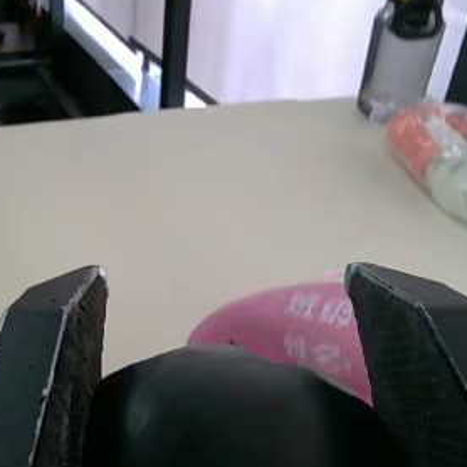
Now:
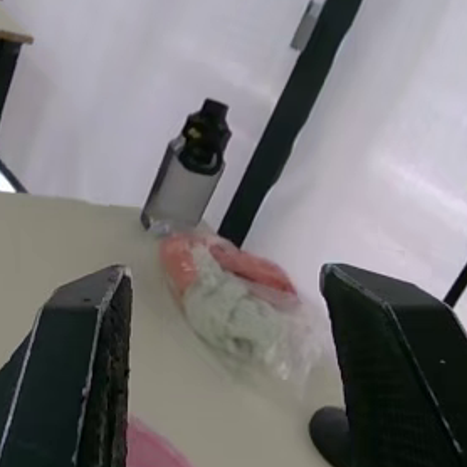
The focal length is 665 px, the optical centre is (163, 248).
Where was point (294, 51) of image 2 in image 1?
out of view
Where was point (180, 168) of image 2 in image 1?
[393, 39]
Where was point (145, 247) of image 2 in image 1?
[367, 134]
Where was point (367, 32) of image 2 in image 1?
out of view
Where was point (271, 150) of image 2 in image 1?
out of view
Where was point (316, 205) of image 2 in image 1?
out of view
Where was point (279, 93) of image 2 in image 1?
out of view
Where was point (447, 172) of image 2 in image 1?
out of view
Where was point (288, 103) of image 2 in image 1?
out of view
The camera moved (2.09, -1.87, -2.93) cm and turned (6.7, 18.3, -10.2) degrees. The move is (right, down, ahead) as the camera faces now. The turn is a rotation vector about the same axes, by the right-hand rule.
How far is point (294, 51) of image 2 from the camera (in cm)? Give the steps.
In image 1: out of view, so can't triangulate
Estimated depth ≈ 103.1 cm
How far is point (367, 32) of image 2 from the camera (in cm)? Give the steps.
In image 1: out of view, so can't triangulate
Estimated depth ≈ 94.3 cm
